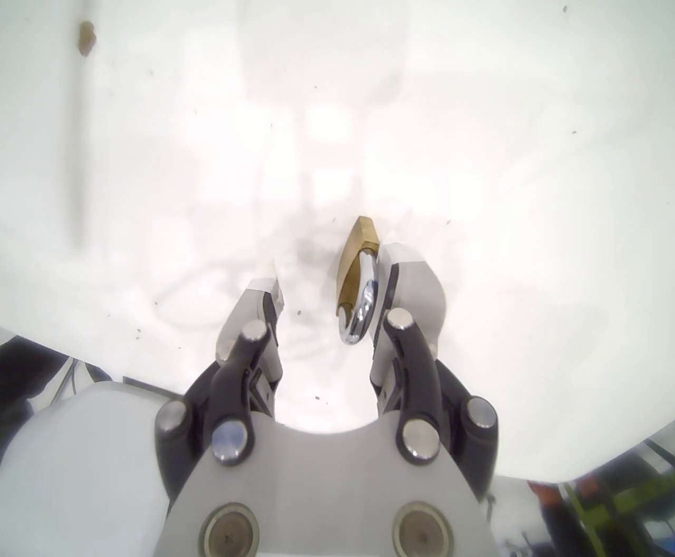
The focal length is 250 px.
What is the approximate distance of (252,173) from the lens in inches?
5.07

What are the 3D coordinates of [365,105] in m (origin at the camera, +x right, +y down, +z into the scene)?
(0.015, -0.075, 0.112)

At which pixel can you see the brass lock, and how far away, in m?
[355,257], 0.110 m

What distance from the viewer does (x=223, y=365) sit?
79 millimetres

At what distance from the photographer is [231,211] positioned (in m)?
0.139

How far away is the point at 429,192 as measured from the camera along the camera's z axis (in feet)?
0.430

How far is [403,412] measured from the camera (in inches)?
2.44

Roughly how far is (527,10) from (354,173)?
3.81 inches

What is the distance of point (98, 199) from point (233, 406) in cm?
14.8

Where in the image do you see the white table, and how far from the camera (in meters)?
(475, 132), 0.116 meters

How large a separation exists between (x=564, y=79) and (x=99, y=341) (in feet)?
1.115

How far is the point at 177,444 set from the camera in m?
0.063

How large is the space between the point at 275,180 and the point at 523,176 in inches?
5.01

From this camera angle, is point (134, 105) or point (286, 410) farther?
point (286, 410)

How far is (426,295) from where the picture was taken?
88 mm

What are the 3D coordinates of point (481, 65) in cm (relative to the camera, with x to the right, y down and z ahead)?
(6.4, -8.8, 10.2)

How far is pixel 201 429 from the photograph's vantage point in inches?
2.73

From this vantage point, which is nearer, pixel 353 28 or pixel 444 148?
pixel 353 28

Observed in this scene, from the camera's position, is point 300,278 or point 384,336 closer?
point 384,336
